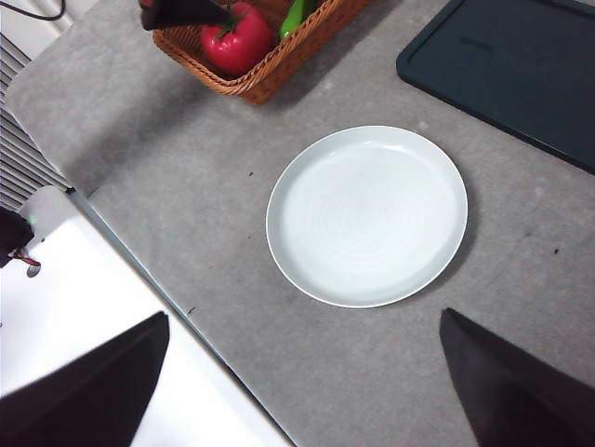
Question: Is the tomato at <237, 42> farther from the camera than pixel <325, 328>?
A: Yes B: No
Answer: A: Yes

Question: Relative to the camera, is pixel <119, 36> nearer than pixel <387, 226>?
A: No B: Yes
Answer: A: No

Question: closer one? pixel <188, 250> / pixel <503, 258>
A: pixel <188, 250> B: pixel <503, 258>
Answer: B: pixel <503, 258>

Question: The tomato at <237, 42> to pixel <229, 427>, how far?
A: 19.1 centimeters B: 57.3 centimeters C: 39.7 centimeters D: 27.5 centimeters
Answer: C: 39.7 centimeters

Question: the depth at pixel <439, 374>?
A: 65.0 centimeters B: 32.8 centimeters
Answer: B: 32.8 centimeters

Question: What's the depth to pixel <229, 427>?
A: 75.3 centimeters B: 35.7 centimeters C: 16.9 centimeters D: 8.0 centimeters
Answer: B: 35.7 centimeters

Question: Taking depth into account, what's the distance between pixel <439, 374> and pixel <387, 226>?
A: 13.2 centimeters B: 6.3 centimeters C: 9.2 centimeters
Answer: A: 13.2 centimeters

